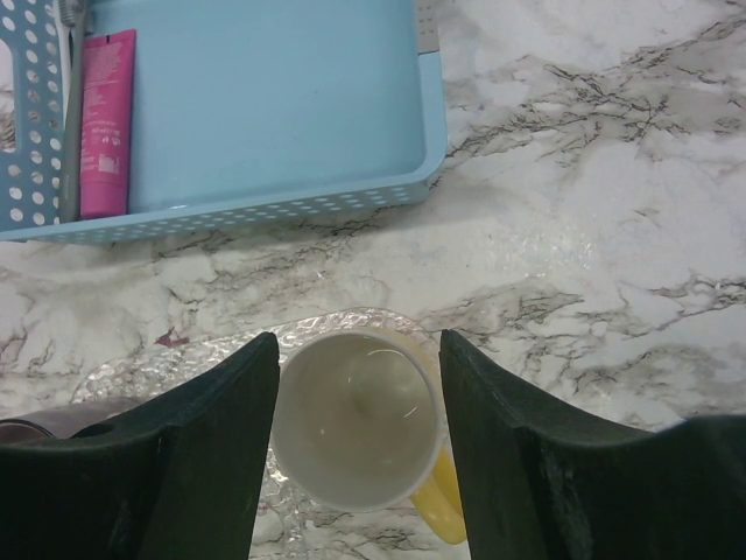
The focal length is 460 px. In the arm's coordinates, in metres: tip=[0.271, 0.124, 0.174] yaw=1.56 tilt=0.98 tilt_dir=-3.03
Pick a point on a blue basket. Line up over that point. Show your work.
Blue basket: pixel (281, 110)
Spot straight below the gripper: (387, 339)
Error right in the picture ≈ -0.090 m
Error up in the picture ≈ 0.161 m
Picture right, in the arm's axes = (cos(yaw), sin(yaw)) = (cos(1.56), sin(1.56)) = (0.011, 1.000)
Picture up, in the arm's axes = (-sin(yaw), cos(yaw)) = (-1.000, 0.011)
Move = error right × picture right + error up × picture up = -0.090 × (0.011, 1.000) + 0.161 × (-1.000, 0.011) = (-0.162, -0.088) m
New position = tip + move = (0.271, 0.124) + (-0.162, -0.088) = (0.109, 0.036) m
Distance to move = √((-0.162)² + (-0.088)²) = 0.184 m
Already lined up (within 0.02 m)? 0.184 ≥ 0.02, so no
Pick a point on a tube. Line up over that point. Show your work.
Tube: pixel (110, 55)
Spot straight below the gripper: (387, 339)
Error right in the picture ≈ -0.223 m
Error up in the picture ≈ 0.214 m
Picture right, in the arm's axes = (cos(yaw), sin(yaw)) = (cos(1.56), sin(1.56)) = (0.011, 1.000)
Picture up, in the arm's axes = (-sin(yaw), cos(yaw)) = (-1.000, 0.011)
Move = error right × picture right + error up × picture up = -0.223 × (0.011, 1.000) + 0.214 × (-1.000, 0.011) = (-0.216, -0.221) m
New position = tip + move = (0.271, 0.124) + (-0.216, -0.221) = (0.055, -0.097) m
Distance to move = √((-0.216)² + (-0.221)²) = 0.309 m
Already lined up (within 0.02 m)? 0.309 ≥ 0.02, so no
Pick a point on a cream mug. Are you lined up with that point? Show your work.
Cream mug: pixel (358, 426)
Spot straight below the gripper: (387, 339)
Error right in the picture ≈ -0.032 m
Error up in the picture ≈ -0.055 m
Picture right, in the arm's axes = (cos(yaw), sin(yaw)) = (cos(1.56), sin(1.56)) = (0.011, 1.000)
Picture up, in the arm's axes = (-sin(yaw), cos(yaw)) = (-1.000, 0.011)
Move = error right × picture right + error up × picture up = -0.032 × (0.011, 1.000) + (-0.055) × (-1.000, 0.011) = (0.055, -0.033) m
New position = tip + move = (0.271, 0.124) + (0.055, -0.033) = (0.326, 0.091) m
Distance to move = √(0.055² + (-0.033)²) = 0.064 m
Lined up (within 0.02 m)? 0.064 ≥ 0.02, so no
